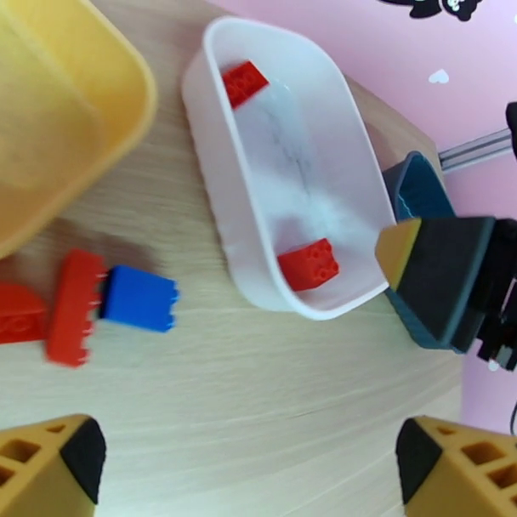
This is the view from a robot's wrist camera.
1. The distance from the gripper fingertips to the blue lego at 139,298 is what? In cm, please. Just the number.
12.7
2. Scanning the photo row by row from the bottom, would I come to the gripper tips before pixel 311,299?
yes
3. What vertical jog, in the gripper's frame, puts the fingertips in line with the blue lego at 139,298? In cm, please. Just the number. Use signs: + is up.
-2.2
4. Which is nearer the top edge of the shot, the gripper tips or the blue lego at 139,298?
the blue lego at 139,298
